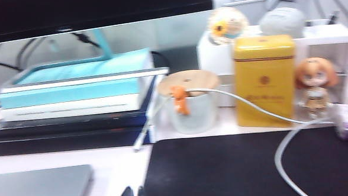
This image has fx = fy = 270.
<question>Camera view: the yellow tin located at [265, 79] left or right of the gripper?</question>
<answer>Right</answer>
<question>Tell me whether the jaws would still fall short of the yellow tin located at [265, 79] once pushed 40cm along their axis. True or false?</question>
<answer>False</answer>
